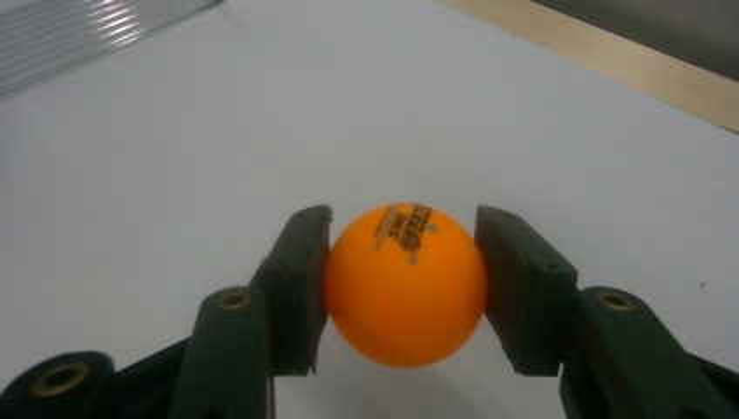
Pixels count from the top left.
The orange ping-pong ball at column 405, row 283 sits 7 cm from the camera.
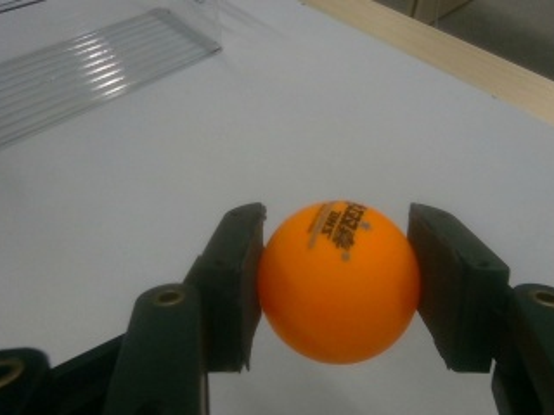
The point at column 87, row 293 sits 18 cm from the camera.
